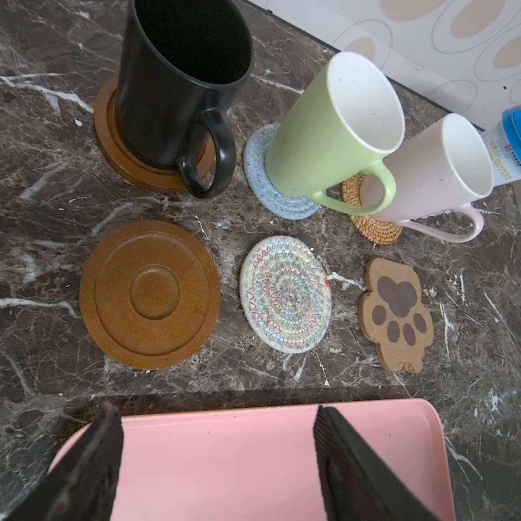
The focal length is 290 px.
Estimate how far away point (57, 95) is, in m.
0.240
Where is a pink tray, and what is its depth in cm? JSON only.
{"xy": [226, 465], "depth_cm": 22.7}
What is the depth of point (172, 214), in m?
0.259
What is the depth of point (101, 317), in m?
0.208
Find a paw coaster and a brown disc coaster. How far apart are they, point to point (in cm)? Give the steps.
Paw coaster: at (394, 315), depth ~ 33.6 cm
Brown disc coaster: at (382, 232), depth ~ 36.2 cm
Difference across the image ~ 9.2 cm
Depth difference = 36.2 - 33.6 = 2.6 cm
Total distance = sqrt(difference across the image**2 + depth difference**2) = sqrt(9.2**2 + 2.6**2) = 9.6 cm
